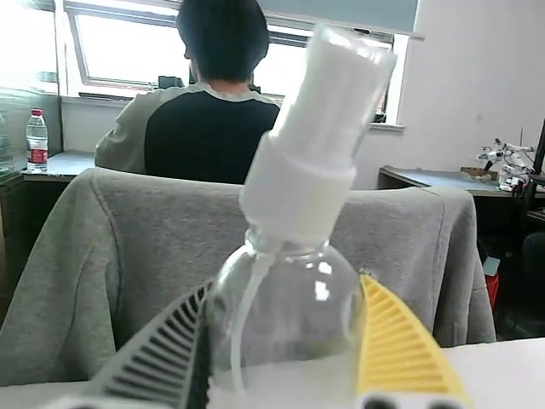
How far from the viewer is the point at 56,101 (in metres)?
2.22

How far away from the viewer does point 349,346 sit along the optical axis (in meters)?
0.10

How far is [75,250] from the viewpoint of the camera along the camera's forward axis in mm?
398

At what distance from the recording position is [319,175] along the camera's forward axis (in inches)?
3.15

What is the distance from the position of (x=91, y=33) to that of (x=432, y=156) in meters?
2.33

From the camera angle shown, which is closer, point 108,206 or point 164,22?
point 108,206

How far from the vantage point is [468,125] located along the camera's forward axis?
2.67 m

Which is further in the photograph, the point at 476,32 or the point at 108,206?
the point at 476,32

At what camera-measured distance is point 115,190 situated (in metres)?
0.39

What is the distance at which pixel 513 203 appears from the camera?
6.264 feet

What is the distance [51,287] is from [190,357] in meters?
0.39

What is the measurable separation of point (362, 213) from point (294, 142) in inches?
14.33

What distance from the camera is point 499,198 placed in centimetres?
192.0

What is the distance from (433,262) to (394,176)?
6.691ft

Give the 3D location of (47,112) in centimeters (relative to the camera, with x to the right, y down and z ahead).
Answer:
(-121.9, -50.2, 207.4)

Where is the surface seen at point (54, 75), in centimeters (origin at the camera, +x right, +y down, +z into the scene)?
(-124.7, -73.7, 218.5)

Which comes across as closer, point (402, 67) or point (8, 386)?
point (8, 386)

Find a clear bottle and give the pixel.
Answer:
(289, 333)
